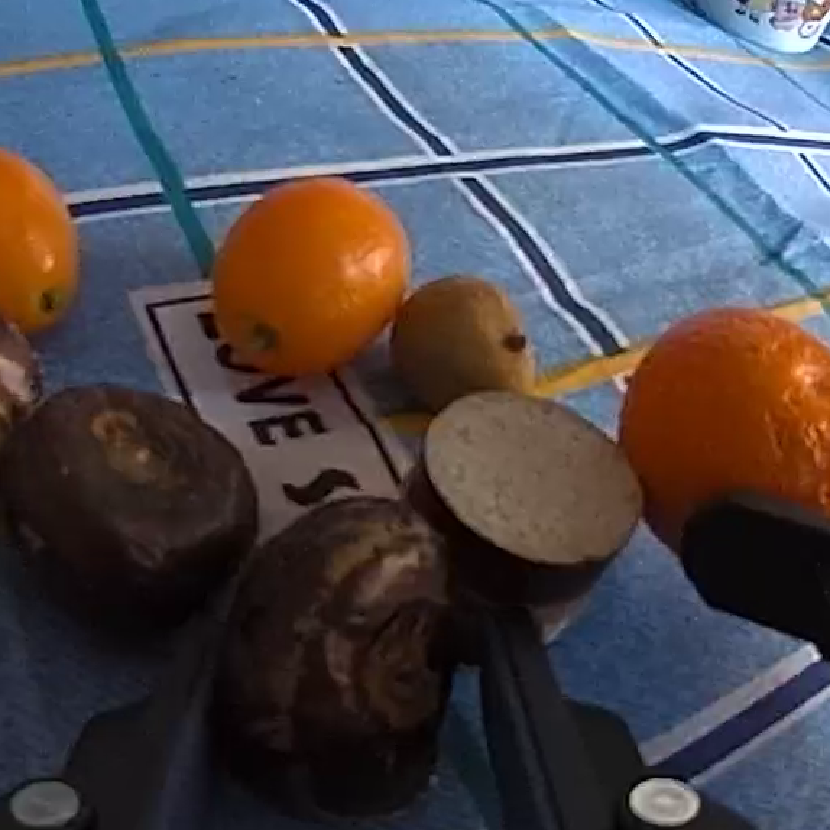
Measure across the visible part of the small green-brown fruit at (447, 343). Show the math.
True size ~ 2.5 cm
Edge pixels: (390, 357), (522, 327)
Size in the image = sqrt((522 - 390)**2 + (357 - 327)**2) = 135 px
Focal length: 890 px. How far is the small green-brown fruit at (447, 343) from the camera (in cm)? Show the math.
Depth = focal length * true size / size in the image = 890 * 2.5 / 135 = 16.5 cm
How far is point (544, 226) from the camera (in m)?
0.220
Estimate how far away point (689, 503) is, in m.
0.123
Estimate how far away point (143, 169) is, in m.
0.205
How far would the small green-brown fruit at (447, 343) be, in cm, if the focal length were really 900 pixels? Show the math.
Depth = focal length * true size / size in the image = 900 * 2.5 / 135 = 16.7 cm
